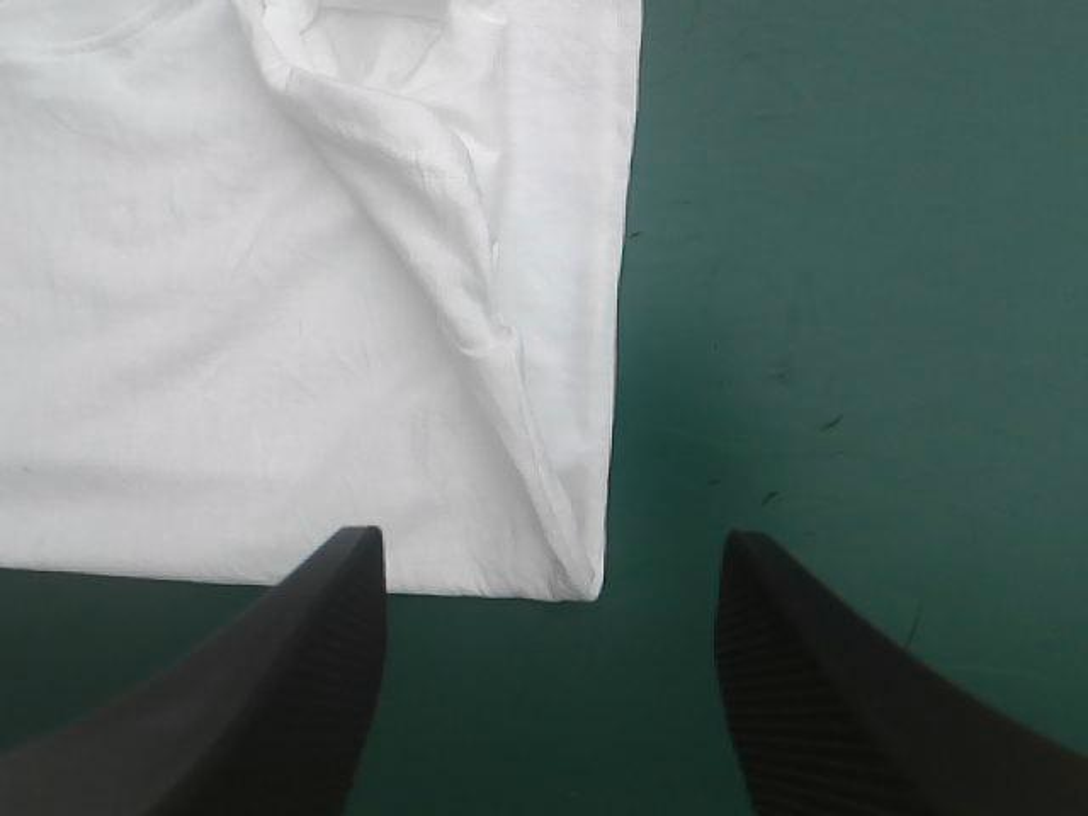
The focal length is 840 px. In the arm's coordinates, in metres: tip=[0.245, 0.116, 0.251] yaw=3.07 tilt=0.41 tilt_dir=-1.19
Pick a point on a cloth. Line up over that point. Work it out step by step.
Cloth: pixel (311, 233)
Going straight down, the gripper lands at: (634, 464)
Gap right in the picture ≈ -0.115 m
Gap up in the picture ≈ 0.079 m
Picture right, in the arm's axes = (cos(yaw), sin(yaw)) = (cos(3.07), sin(3.07)) = (-0.997, 0.072)
Picture up, in the arm's axes = (-sin(yaw), cos(yaw)) = (-0.072, -0.997)
Move = gap right × picture right + gap up × picture up = -0.115 × (-0.997, 0.072) + 0.079 × (-0.072, -0.997) = (0.109, -0.087) m
Goal = tip + move = (0.245, 0.116) + (0.109, -0.087) = (0.354, 0.029) m
Distance to move = √(0.109² + (-0.087)²) = 0.139 m
Lined up before moving (within 0.02 m)? 0.139 ≥ 0.02, so no
